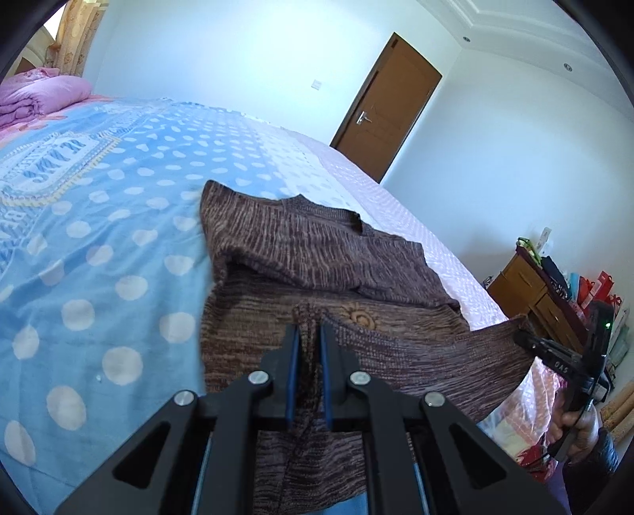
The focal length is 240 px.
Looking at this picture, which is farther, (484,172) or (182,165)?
(484,172)

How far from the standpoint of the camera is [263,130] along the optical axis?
86.2 cm

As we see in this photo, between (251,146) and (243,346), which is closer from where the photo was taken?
(243,346)

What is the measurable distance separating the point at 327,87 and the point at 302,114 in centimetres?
37.9

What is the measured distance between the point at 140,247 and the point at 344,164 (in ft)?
3.117

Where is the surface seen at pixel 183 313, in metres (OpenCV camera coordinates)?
(-0.101, 0.035, 0.173)

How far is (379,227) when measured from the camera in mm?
530

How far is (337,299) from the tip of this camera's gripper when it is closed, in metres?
0.131

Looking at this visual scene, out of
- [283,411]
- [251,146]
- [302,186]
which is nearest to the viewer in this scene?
[283,411]

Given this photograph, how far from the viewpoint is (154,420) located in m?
0.050

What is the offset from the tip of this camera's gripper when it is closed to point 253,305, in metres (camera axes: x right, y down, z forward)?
(-0.049, -0.005, 0.073)

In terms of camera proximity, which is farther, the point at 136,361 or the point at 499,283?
the point at 499,283

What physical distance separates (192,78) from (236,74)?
381mm

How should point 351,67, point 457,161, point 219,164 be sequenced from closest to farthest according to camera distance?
point 219,164, point 351,67, point 457,161

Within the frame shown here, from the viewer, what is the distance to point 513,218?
152.7 centimetres

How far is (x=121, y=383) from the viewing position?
10.6 centimetres

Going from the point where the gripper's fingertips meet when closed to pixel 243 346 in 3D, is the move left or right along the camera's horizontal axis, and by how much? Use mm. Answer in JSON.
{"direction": "left", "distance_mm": 50}

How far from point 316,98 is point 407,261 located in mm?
2210

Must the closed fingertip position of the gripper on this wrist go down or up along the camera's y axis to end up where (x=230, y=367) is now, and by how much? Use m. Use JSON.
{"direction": "down", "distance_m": 0.033}

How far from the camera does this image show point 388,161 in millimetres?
2665

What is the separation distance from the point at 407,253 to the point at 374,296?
0.605ft

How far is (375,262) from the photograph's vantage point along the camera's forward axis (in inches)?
13.73

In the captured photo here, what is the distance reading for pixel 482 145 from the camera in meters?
1.735

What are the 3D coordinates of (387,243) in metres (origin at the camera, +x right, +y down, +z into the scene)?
(0.144, -0.050, 0.435)

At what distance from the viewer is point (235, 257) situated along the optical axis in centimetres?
20.4

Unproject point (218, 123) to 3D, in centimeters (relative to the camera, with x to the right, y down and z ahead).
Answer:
(-33.1, -53.3, 71.7)

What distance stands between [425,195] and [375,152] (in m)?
0.763
